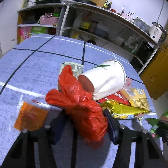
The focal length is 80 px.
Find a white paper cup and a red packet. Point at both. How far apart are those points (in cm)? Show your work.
White paper cup: at (105, 80), depth ≈ 12.7 cm
Red packet: at (117, 97), depth ≈ 16.9 cm
Gap across the image ≈ 5.1 cm
Depth gap = 16.9 - 12.7 = 4.2 cm
Total distance = √(gap across the image² + depth gap²) = √(5.1² + 4.2²) = 6.6 cm
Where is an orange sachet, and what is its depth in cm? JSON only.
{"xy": [32, 116], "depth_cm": 9.9}
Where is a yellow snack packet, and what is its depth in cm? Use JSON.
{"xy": [137, 98], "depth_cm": 17.0}
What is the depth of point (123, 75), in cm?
14.7
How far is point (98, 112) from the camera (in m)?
0.096
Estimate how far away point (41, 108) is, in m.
0.113
